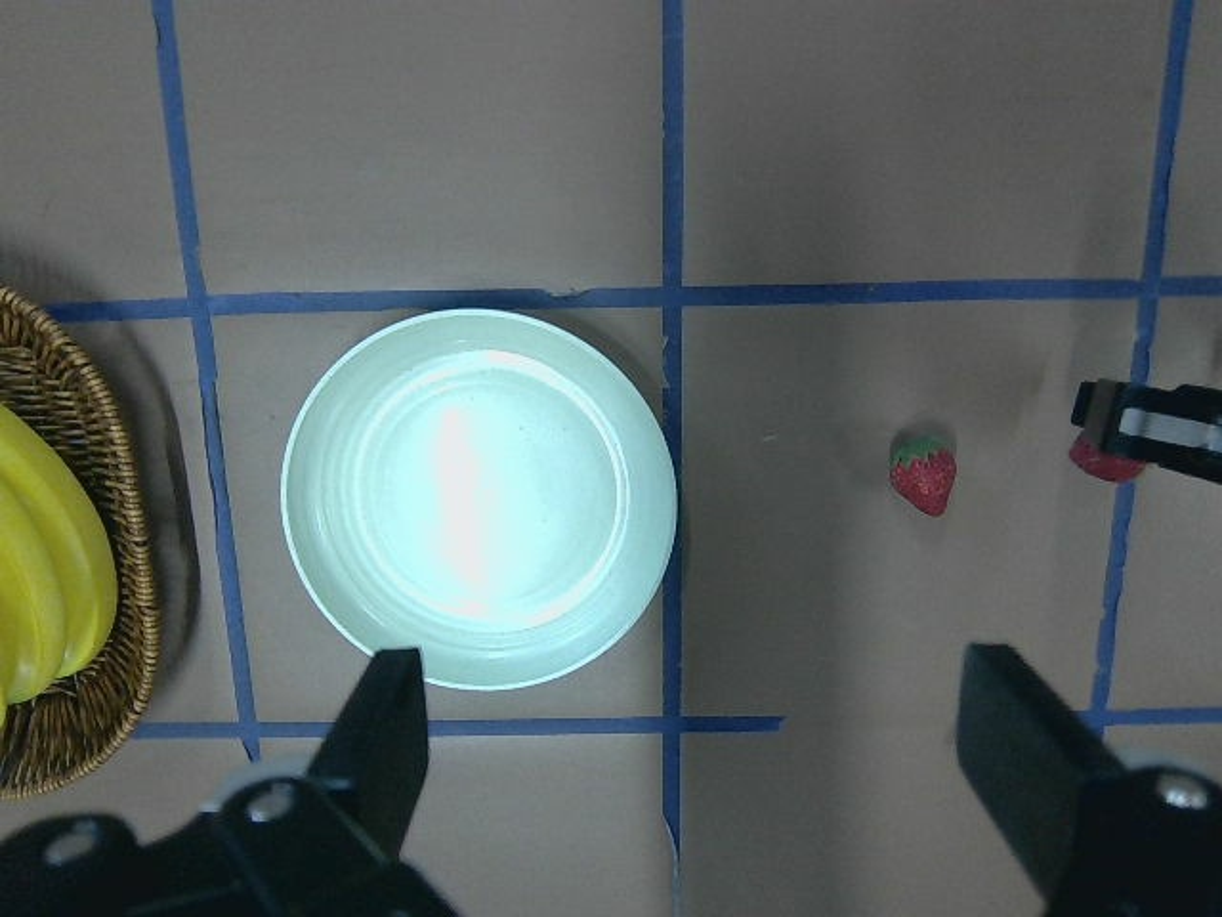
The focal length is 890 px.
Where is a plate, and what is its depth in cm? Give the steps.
Position in the image: (478, 482)
Endpoints: (281, 499), (674, 499)
Apparent size = 674 - 281 = 393 px
Actual size: about 19.8 cm
Depth = focal length * actual size / apparent size = 890 * 19.8 / 393 = 44.8 cm
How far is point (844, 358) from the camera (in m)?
0.455
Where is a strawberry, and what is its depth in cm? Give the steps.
Position in the image: (923, 463)
Endpoints: (912, 504), (932, 438)
Apparent size = sqrt((932 - 912)^2 + (504 - 438)^2) = 69 px
Actual size: about 3.4 cm
Depth = focal length * actual size / apparent size = 890 * 3.4 / 69 = 43.9 cm
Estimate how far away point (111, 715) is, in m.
0.472
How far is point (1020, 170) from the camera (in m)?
0.434
